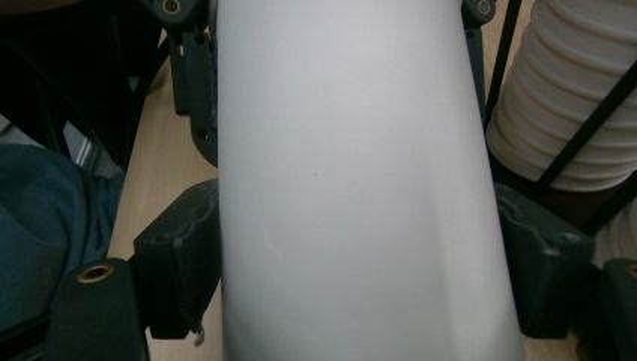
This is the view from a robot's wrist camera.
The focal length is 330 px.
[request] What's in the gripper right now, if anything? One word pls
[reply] Cup
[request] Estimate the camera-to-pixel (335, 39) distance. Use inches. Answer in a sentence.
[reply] The depth is 2.6 inches.
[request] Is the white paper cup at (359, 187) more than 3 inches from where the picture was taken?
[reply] no
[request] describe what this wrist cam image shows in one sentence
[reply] A smooth white cup-like object fills the middle of the view between dark gripper fingers, with a light wooden surface below, ribbed white stacks in a black wire rack on the right, and blue-green fabric on the left.
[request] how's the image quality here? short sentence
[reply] It's a bit soft and grainy with fairly dim lighting, but the main shapes are clear.
